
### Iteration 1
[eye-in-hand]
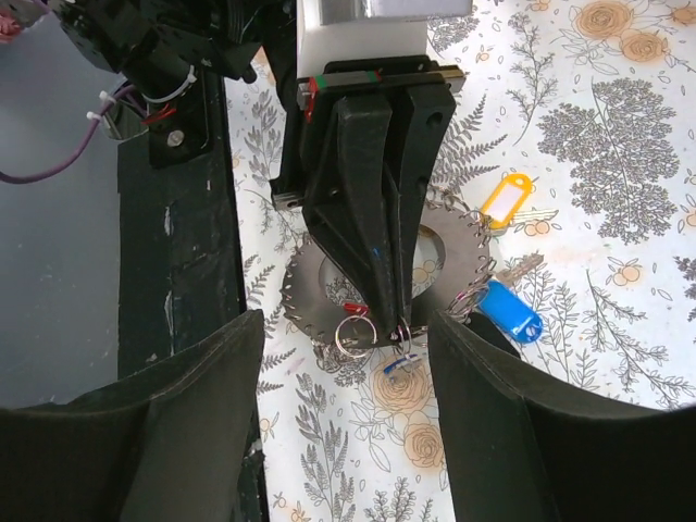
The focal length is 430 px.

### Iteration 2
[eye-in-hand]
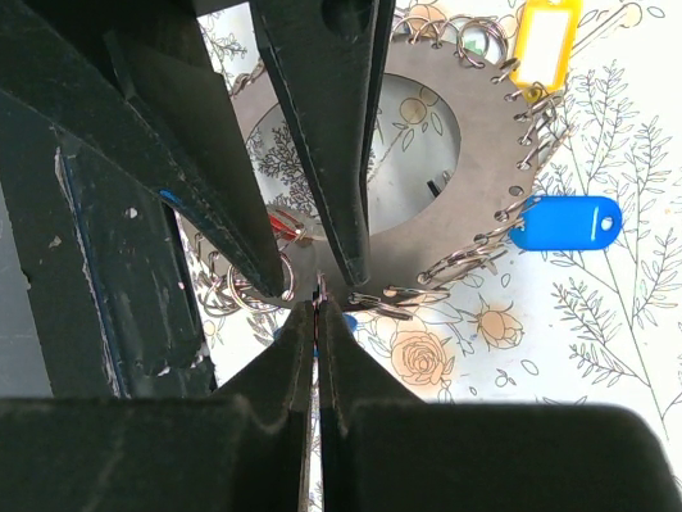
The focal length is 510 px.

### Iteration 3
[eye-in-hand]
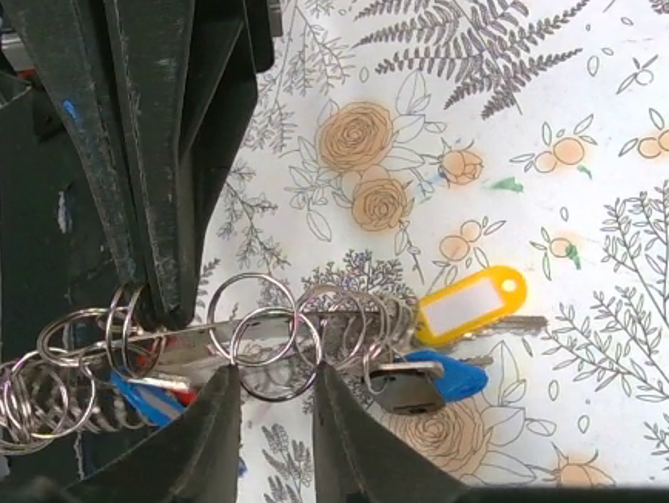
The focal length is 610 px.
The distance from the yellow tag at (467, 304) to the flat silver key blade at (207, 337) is 136 mm.
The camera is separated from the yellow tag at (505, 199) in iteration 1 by 311 mm.
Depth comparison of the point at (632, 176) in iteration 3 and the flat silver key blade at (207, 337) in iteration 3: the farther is the point at (632, 176) in iteration 3.
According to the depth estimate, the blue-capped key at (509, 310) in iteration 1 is 272 mm from the camera.
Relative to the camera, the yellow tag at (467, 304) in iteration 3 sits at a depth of 251 mm.
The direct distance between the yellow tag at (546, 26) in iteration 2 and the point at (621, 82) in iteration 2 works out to 38 mm.
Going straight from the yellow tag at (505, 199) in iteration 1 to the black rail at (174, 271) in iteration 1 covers 283 mm.
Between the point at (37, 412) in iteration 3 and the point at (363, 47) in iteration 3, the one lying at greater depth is the point at (363, 47) in iteration 3.
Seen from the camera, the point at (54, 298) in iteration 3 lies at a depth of 344 mm.
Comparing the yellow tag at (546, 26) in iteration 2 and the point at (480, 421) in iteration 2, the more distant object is the yellow tag at (546, 26) in iteration 2.
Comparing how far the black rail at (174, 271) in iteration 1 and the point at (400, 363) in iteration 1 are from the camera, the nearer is the point at (400, 363) in iteration 1.
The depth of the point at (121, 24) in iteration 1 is 347 mm.
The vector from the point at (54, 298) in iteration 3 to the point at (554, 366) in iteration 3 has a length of 272 mm.
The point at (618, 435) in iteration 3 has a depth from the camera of 217 mm.
